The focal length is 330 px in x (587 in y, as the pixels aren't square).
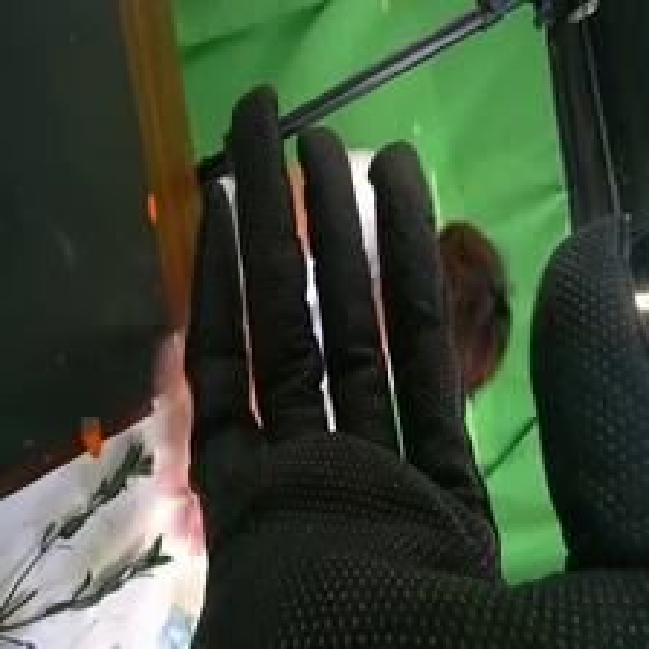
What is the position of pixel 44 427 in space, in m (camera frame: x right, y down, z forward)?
(-0.184, 0.039, 0.211)

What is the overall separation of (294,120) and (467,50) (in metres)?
1.289

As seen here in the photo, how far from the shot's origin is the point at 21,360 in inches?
8.02

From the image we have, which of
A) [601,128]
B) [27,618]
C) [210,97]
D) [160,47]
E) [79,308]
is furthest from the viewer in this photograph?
[601,128]

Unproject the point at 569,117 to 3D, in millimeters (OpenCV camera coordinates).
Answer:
(2072, -988, 2779)

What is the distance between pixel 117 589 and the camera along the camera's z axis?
243 mm

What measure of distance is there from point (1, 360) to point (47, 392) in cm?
2.8

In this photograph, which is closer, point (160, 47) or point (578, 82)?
point (160, 47)

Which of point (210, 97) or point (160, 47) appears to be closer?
point (160, 47)

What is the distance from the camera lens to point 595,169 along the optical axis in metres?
2.746

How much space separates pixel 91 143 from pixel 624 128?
3732 mm

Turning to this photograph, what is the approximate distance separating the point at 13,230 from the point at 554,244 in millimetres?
1831

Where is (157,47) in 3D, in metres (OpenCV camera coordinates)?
(-0.238, -0.216, 0.454)

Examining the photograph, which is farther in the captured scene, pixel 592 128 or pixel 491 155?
pixel 592 128

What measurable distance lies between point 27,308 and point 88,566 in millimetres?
106

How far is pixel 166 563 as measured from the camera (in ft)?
0.973

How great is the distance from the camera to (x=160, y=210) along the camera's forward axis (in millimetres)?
391

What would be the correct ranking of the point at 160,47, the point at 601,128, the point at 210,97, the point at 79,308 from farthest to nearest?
1. the point at 601,128
2. the point at 210,97
3. the point at 160,47
4. the point at 79,308

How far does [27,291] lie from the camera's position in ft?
0.703

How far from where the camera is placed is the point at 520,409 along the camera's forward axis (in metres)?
1.545

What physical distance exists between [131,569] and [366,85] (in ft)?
1.507

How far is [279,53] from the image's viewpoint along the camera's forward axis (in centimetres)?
142.3

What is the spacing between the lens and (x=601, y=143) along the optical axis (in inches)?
108.02
